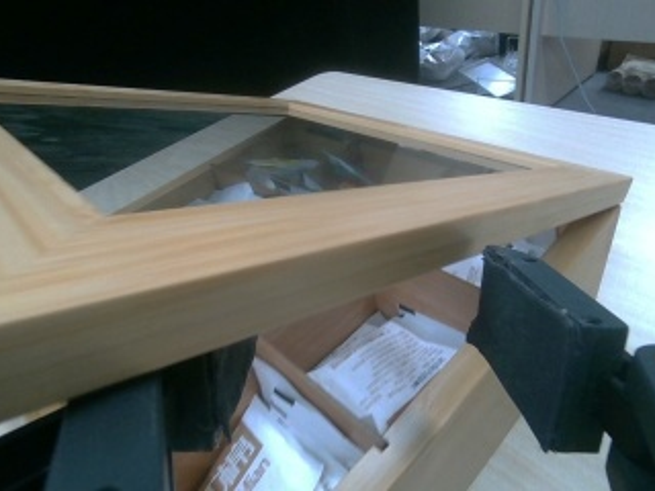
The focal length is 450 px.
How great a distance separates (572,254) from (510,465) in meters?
0.09

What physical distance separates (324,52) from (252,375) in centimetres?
122.4

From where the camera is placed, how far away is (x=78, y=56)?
864 mm

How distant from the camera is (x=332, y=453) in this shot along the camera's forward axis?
15.4 cm

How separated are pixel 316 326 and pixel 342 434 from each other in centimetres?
6.2

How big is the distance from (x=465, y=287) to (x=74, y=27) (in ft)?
3.13

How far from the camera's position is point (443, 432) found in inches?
5.39

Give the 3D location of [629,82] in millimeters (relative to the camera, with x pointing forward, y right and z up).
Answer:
(1711, 1168, 630)

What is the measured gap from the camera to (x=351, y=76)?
0.59 meters

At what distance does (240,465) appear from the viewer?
6.84 inches

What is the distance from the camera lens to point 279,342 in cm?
18.9

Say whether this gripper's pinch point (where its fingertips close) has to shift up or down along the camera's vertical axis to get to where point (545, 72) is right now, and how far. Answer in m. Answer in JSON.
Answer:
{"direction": "up", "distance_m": 0.638}

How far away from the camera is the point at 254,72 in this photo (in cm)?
113.8

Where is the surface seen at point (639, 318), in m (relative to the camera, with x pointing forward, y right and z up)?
(0.234, 0.166, -0.039)

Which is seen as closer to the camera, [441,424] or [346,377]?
[441,424]

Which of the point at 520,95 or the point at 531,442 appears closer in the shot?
the point at 531,442

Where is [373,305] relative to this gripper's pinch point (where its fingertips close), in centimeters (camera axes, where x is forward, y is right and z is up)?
(11.8, 1.5, -2.3)

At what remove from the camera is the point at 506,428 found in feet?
0.64

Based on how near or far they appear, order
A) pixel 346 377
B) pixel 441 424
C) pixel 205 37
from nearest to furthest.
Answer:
1. pixel 441 424
2. pixel 346 377
3. pixel 205 37

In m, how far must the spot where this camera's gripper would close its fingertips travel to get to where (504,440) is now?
0.14

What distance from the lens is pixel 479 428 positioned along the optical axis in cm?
16.4

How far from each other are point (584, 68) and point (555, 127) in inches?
67.79

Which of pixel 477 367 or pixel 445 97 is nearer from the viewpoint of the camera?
pixel 477 367

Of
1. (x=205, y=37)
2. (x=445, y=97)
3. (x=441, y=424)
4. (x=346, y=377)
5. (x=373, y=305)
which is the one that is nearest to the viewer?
(x=441, y=424)

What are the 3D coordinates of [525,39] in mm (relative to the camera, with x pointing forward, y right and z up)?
(1498, 668, 696)

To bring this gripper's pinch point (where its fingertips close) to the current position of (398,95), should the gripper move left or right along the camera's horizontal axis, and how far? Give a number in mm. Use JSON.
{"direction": "right", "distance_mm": 73}

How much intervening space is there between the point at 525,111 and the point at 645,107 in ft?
5.15
